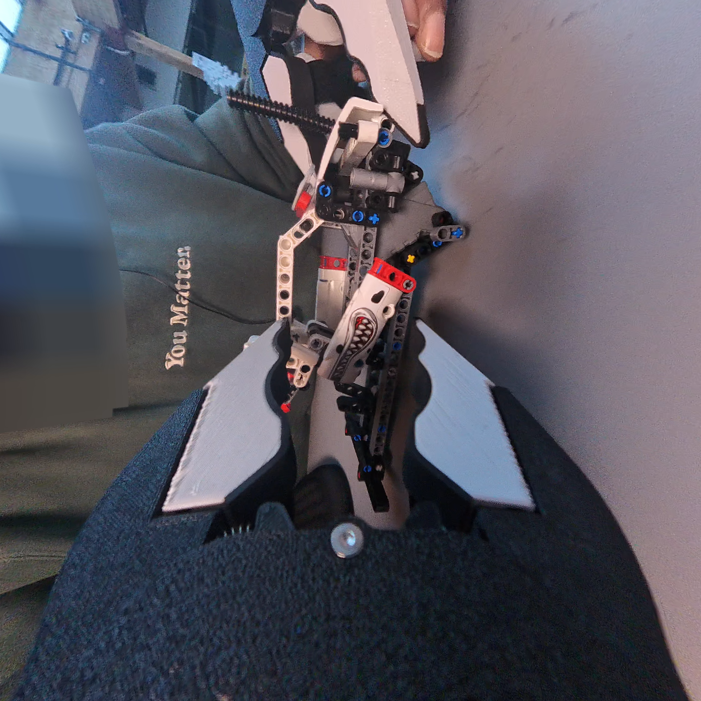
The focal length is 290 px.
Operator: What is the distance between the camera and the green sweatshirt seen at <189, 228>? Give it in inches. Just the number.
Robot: 12.8
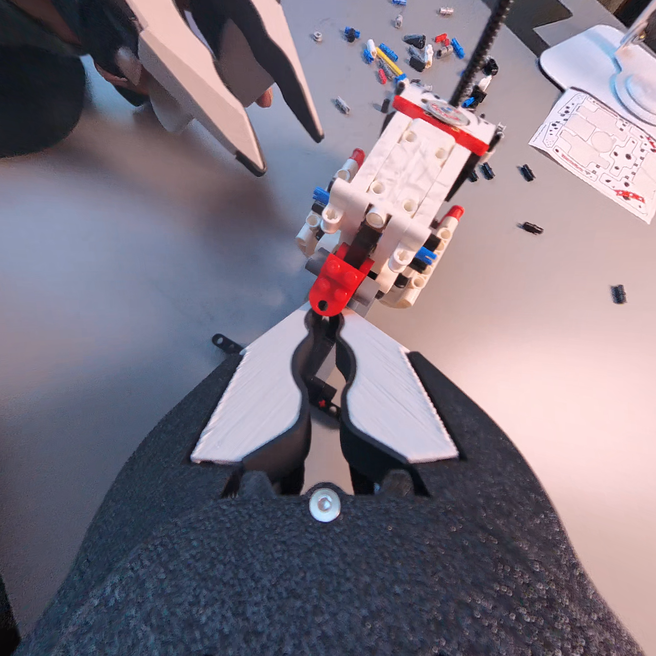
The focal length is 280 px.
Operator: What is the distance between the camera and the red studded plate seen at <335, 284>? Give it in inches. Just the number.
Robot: 4.4
